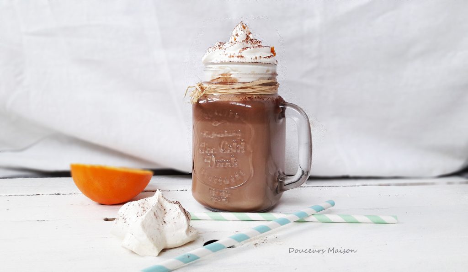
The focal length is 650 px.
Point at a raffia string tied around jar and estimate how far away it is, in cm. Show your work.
Pixel: (233, 89)
Endpoints: (185, 92), (279, 86)
Size in the image = sqrt((279 - 185)^2 + (92 - 86)^2) = 94 px
True size ≈ 8.2 cm
Distance from the camera = focal length * true size / size in the image = 650 * 8.2 / 94 = 56.7 cm
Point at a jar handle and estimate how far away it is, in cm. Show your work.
Pixel: (303, 148)
Endpoints: (296, 187), (300, 108)
Size in the image = sqrt((300 - 296)^2 + (187 - 108)^2) = 79 px
True size ≈ 7.3 cm
Distance from the camera = focal length * true size / size in the image = 650 * 7.3 / 79 = 60.1 cm
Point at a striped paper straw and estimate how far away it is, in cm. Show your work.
Pixel: (309, 218)
Endpoints: (190, 214), (396, 220)
Size in the image = sqrt((396 - 190)^2 + (220 - 214)^2) = 206 px
True size ≈ 18.1 cm
Distance from the camera = focal length * true size / size in the image = 650 * 18.1 / 206 = 57.1 cm
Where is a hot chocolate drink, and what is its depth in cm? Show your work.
Pixel: (242, 129)
Endpoints: (239, 23), (247, 210)
Size in the image = sqrt((247 - 239)^2 + (210 - 23)^2) = 187 px
True size ≈ 16.5 cm
Distance from the camera = focal length * true size / size in the image = 650 * 16.5 / 187 = 57.4 cm
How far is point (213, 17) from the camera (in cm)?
69.9
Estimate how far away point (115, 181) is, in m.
0.60
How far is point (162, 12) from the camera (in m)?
0.70
